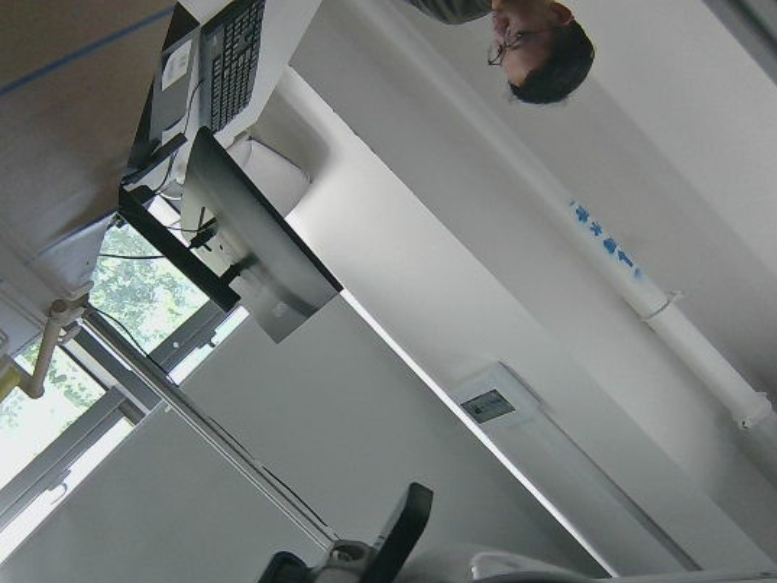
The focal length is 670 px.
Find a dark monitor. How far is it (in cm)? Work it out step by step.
Location: (251, 248)
Opposite edges: (186, 172), (308, 317)
Span in pixels = √((308 - 186)² + (317 - 172)²) = 189 px
Real span ≈ 31.7 cm
Depth = focal length × real span / span in pixels = 670 × 31.7 / 189 = 112.4 cm
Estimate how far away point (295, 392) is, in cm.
280.5
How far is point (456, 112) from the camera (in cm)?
239.4
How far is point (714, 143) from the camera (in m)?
2.367
